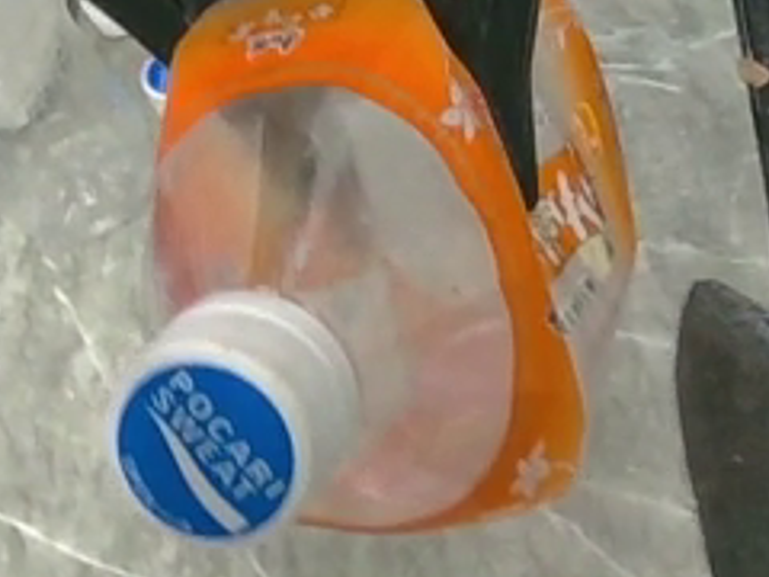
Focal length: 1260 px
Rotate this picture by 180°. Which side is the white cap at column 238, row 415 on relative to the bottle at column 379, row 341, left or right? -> Right.
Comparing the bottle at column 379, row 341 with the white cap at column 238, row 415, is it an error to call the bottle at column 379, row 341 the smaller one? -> Yes.
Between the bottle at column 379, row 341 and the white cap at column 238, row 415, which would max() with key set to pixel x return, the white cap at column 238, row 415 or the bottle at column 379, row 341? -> The bottle.
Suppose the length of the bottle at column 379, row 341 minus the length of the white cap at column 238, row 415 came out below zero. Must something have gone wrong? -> Yes.
